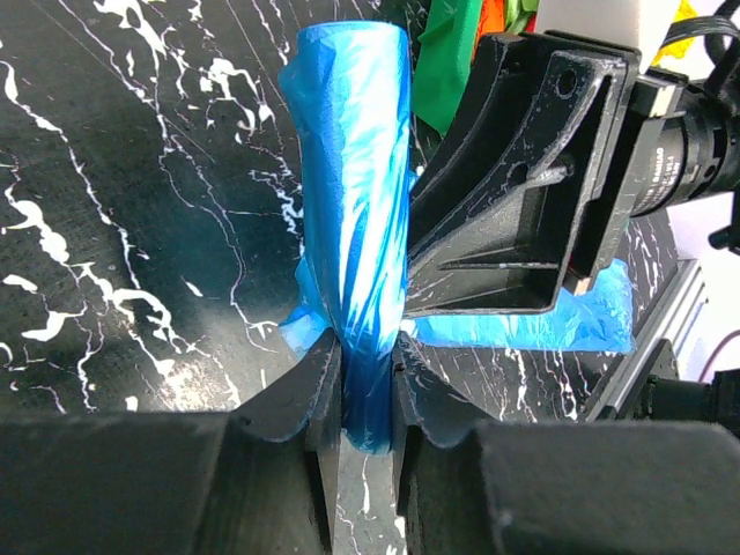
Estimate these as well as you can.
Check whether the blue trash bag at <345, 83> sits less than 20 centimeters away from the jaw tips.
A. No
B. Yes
B

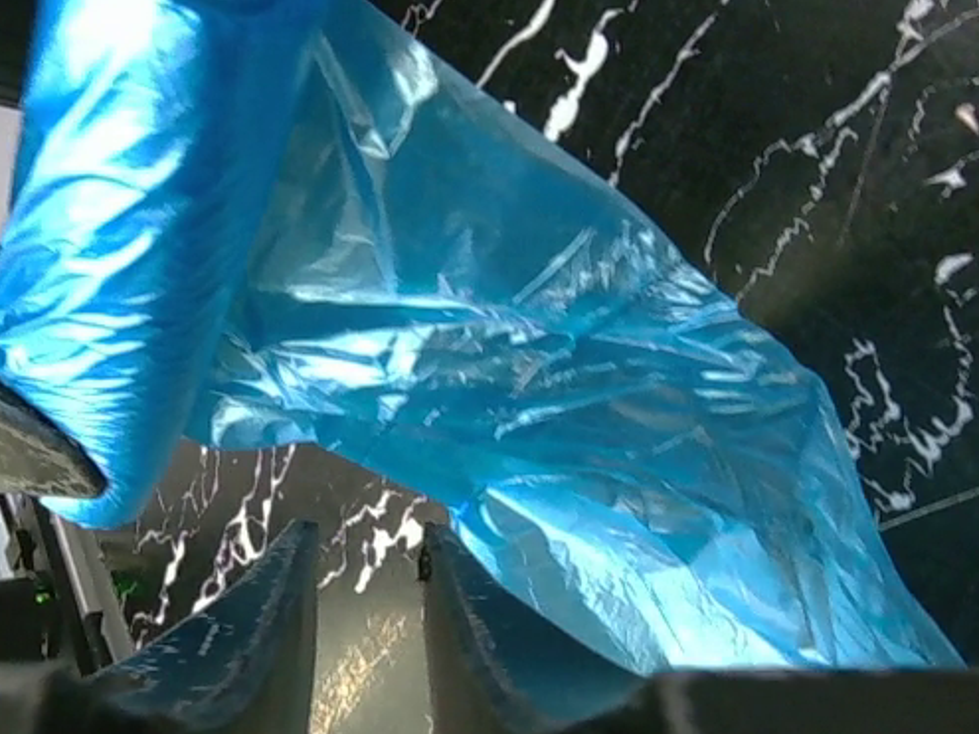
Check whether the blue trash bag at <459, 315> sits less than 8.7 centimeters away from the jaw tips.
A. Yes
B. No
A

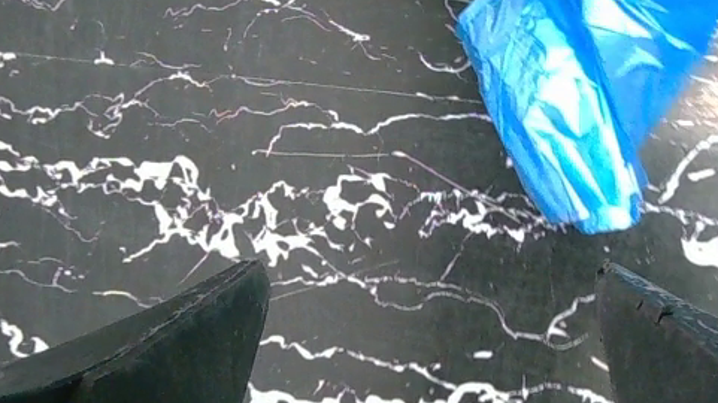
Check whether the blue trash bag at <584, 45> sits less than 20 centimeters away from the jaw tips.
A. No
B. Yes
B

